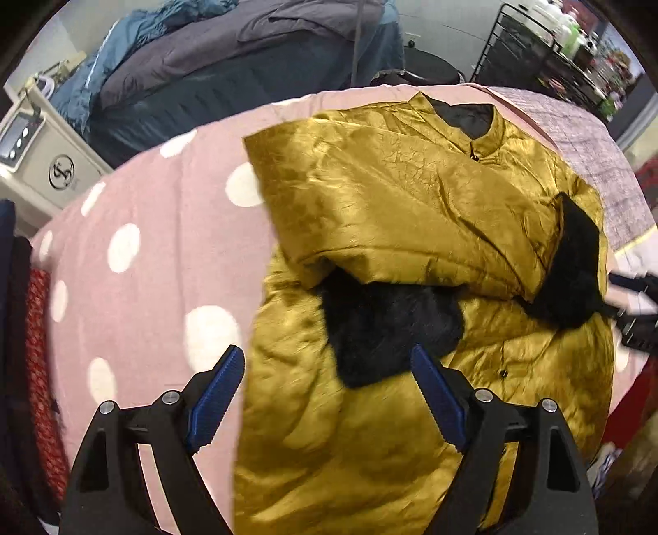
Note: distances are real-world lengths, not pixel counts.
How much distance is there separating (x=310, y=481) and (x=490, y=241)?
25.9cm

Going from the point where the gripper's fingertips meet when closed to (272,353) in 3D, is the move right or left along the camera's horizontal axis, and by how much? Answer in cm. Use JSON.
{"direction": "left", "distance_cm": 4.6}

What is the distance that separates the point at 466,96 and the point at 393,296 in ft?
1.276

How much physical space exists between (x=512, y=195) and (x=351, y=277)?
0.173 meters

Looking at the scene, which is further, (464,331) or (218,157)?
(218,157)

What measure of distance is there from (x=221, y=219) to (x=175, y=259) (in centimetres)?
7.0

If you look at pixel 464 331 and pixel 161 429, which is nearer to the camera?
pixel 161 429

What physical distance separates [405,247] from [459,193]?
0.082 metres

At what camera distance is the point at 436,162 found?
19.5 cm

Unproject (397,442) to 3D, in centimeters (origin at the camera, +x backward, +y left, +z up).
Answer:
(-17.6, -5.9, -14.1)

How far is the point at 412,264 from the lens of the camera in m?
0.166

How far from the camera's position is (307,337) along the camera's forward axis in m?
0.201

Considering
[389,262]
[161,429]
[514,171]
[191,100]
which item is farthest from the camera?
[191,100]

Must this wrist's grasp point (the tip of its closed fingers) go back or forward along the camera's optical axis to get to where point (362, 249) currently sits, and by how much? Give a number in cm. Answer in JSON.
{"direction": "forward", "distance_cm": 3.1}

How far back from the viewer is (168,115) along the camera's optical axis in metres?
0.675

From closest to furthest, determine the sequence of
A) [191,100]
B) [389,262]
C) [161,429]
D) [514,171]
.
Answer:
[161,429], [389,262], [514,171], [191,100]

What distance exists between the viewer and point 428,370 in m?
0.095

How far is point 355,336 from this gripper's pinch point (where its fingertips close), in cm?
6.4

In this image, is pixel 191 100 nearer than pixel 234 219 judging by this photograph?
No

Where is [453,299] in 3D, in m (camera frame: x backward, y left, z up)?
(-0.193, -0.105, -0.019)

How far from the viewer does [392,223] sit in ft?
0.551

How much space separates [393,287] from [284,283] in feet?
0.307

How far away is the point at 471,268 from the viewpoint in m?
0.170

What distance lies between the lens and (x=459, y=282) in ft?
0.581

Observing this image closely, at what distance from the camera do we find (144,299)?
0.234 m

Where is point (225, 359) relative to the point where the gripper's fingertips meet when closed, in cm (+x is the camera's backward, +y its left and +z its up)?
(3.6, 4.3, 0.0)

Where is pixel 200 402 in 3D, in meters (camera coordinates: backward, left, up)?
(-0.069, 0.043, -0.042)
